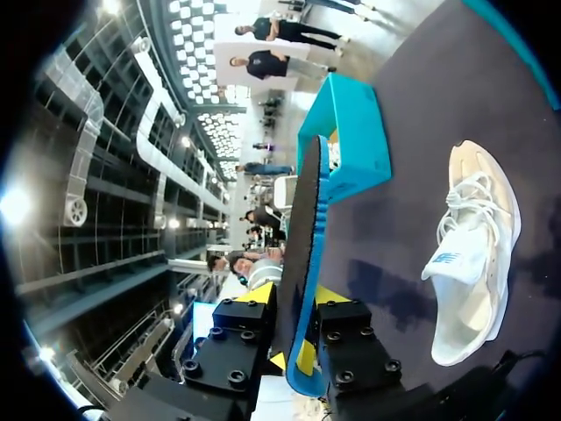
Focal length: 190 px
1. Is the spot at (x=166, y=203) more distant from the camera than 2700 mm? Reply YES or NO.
YES
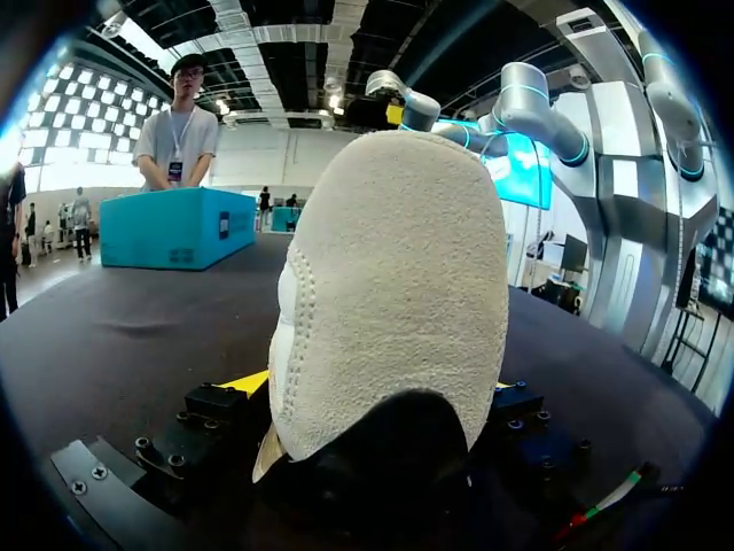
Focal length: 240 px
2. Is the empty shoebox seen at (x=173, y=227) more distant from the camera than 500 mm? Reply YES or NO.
NO
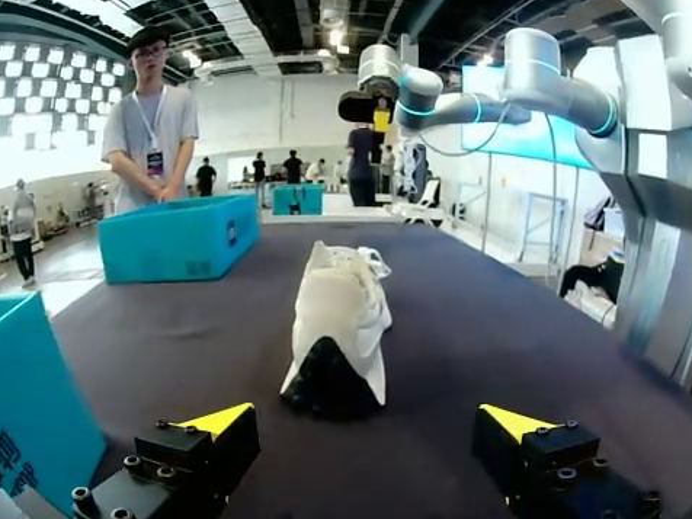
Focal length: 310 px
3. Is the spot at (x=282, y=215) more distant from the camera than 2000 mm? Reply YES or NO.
NO
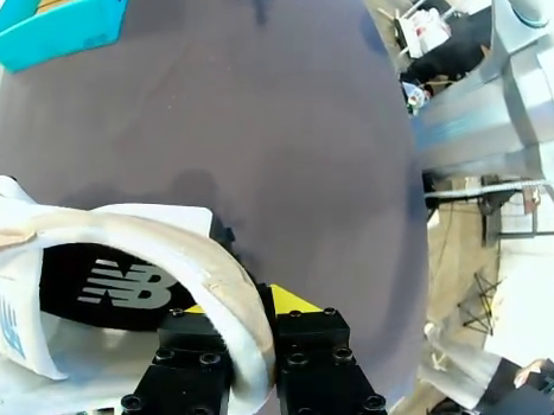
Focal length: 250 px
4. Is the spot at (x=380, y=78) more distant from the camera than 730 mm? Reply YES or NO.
NO
